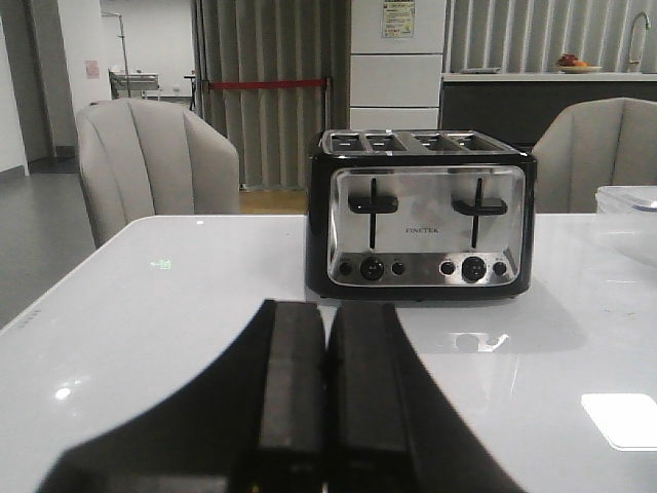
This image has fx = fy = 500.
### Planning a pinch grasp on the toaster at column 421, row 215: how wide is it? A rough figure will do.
25cm

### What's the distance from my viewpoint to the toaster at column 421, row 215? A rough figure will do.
56cm

